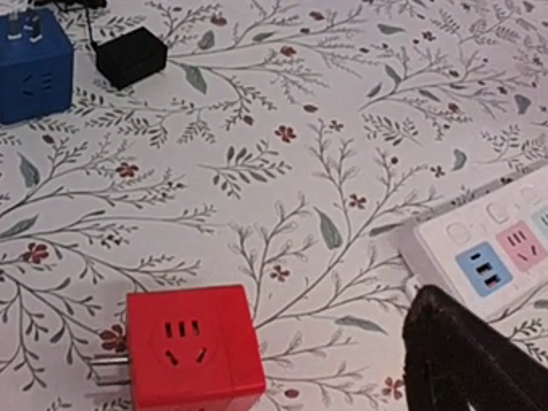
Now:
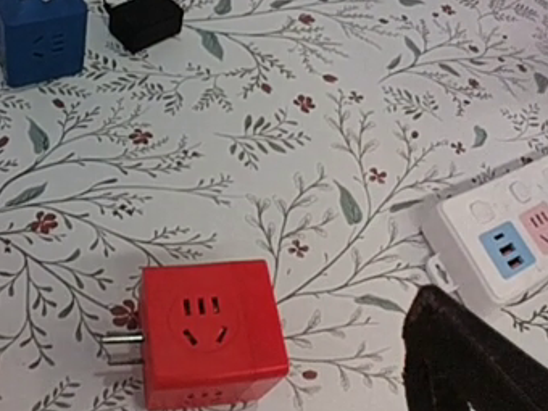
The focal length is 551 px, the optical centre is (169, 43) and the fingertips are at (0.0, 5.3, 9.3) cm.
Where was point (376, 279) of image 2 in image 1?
[356, 301]
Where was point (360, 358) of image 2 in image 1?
[340, 377]
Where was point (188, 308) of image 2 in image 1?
[169, 331]
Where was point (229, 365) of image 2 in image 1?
[209, 383]
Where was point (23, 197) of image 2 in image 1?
[15, 229]
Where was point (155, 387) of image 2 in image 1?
[140, 405]
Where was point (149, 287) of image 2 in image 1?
[132, 312]
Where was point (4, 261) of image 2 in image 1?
out of view
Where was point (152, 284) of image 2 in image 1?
[135, 309]
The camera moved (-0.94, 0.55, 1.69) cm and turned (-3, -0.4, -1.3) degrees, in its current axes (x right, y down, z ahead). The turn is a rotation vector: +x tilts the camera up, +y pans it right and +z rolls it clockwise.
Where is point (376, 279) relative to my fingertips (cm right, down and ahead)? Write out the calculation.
In image 1: (356, 301)
Lens distortion: too large to triangulate
Depth by eye: about 29.7 cm
Right of the camera: about 12.5 cm
Down from the camera: about 14.3 cm
Offset = (right, down, depth) - fingertips = (12.5, 14.3, 29.7) - (0.0, 5.3, 9.3) = (12.5, 9.0, 20.4) cm
Between the fingers? no
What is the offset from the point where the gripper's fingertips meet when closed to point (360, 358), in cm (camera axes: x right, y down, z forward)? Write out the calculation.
In image 1: (340, 377)
Lens distortion: too large to triangulate
Depth by eye: about 25.9 cm
Right of the camera: about 10.6 cm
Down from the camera: about 17.5 cm
Offset = (right, down, depth) - fingertips = (10.6, 17.5, 25.9) - (0.0, 5.3, 9.3) = (10.6, 12.2, 16.6) cm
Between the fingers? no
